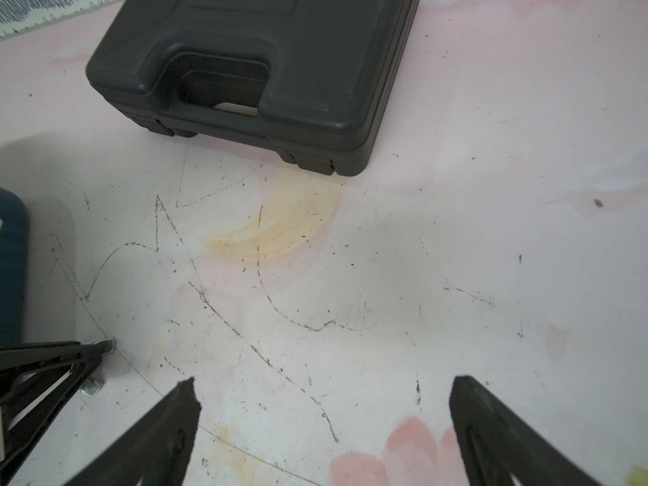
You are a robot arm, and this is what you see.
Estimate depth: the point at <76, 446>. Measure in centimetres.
20.2 centimetres

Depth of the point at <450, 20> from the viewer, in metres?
0.236 metres

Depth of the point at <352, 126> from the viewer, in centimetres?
15.8 centimetres

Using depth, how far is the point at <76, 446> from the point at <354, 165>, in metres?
0.279 metres

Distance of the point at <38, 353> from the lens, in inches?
6.8 inches

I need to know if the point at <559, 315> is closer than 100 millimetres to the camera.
no

